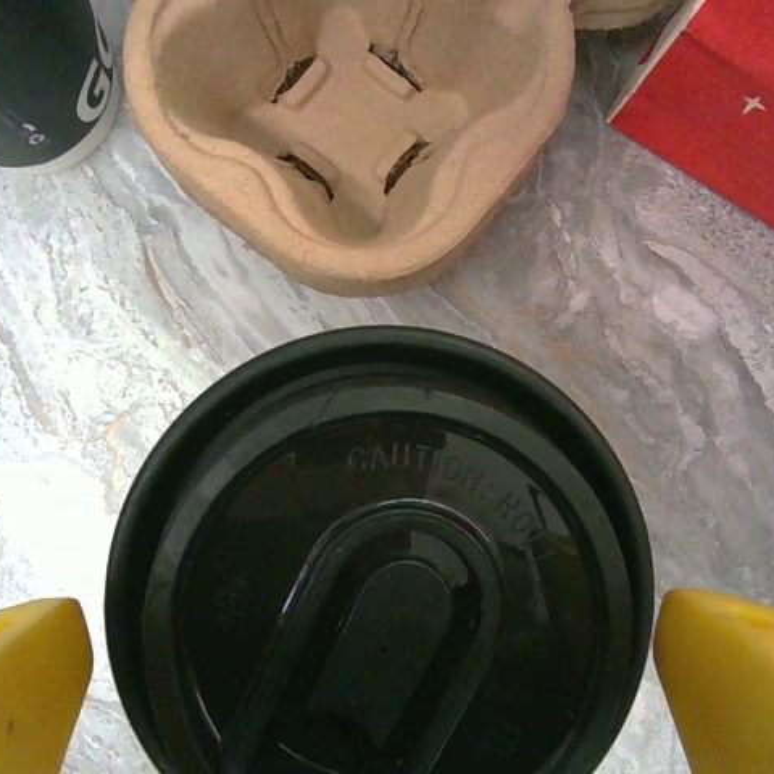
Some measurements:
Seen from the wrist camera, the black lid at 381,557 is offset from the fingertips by 1 millimeter to the right.
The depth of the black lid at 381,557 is 89 millimeters.
